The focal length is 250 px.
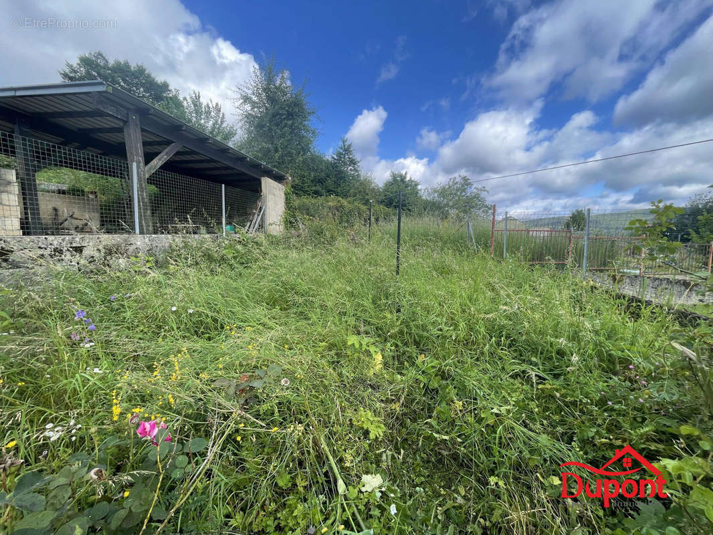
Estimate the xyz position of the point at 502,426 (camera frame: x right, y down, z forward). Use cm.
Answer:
(66, 72, 115)

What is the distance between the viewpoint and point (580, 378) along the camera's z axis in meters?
1.28

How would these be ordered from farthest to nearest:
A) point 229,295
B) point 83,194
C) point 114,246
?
point 83,194
point 114,246
point 229,295

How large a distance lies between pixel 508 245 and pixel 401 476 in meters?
6.63

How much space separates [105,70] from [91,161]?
2138 cm

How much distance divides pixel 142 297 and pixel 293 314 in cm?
122

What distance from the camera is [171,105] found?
58.3 ft

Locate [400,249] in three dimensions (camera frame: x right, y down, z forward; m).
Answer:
(0.61, -0.25, 3.49)

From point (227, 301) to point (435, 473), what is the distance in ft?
6.28

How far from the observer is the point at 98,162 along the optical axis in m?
3.89

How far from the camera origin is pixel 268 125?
14625mm

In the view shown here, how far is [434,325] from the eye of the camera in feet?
6.03

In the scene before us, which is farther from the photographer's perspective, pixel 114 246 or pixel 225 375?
pixel 114 246

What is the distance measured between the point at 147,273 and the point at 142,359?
1.69m

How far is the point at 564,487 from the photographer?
3.23 ft

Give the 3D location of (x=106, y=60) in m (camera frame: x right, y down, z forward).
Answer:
(-16.60, -13.71, 16.77)

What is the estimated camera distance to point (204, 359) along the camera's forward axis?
1449 millimetres

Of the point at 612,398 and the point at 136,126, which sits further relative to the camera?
the point at 136,126

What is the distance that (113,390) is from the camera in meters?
1.23

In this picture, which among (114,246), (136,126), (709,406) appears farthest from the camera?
(136,126)

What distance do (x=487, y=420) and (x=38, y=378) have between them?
7.20 ft

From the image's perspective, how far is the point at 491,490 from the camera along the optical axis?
3.46 ft

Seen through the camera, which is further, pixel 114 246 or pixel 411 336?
pixel 114 246
